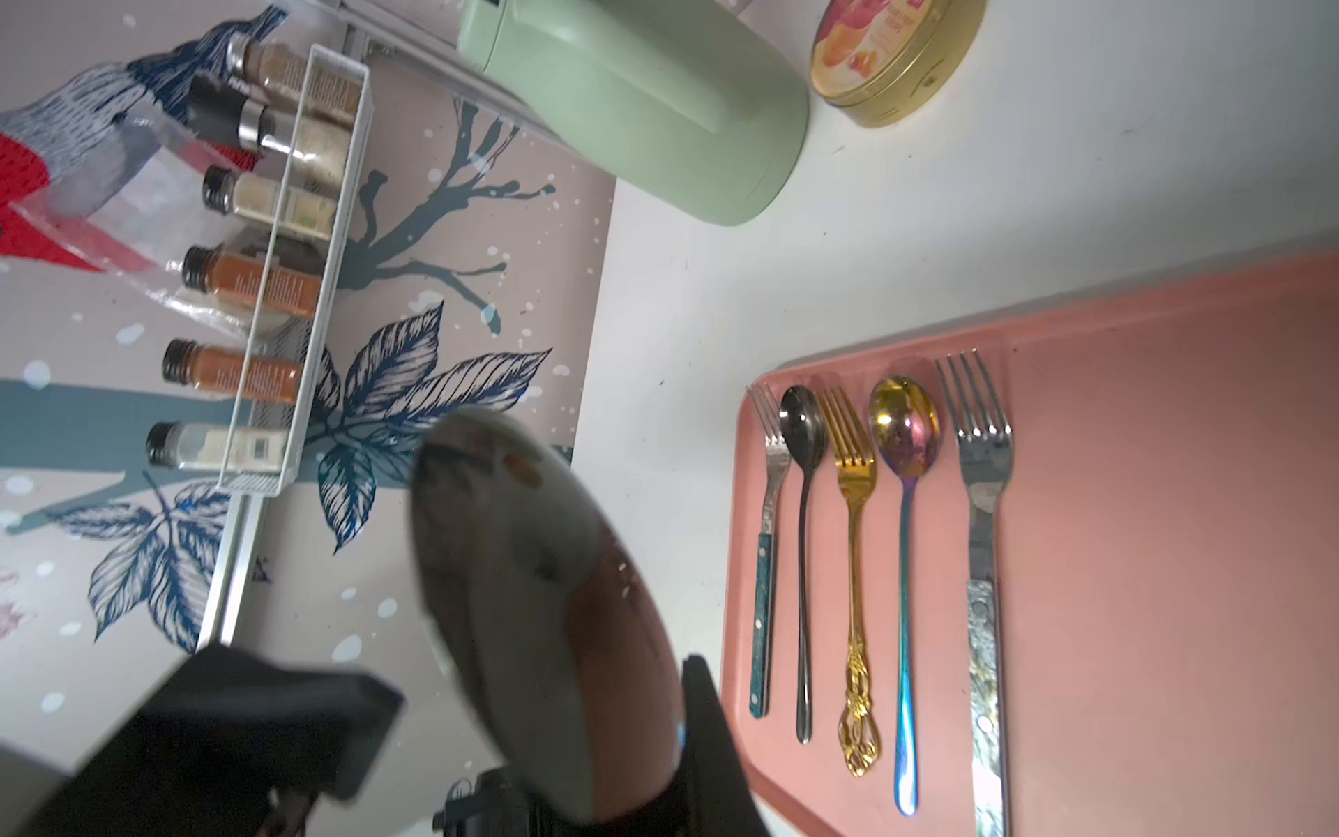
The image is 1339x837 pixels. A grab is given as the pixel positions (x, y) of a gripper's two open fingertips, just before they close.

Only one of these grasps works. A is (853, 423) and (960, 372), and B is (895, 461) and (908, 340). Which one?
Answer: A

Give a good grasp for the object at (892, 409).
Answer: [[858, 422], [964, 397]]

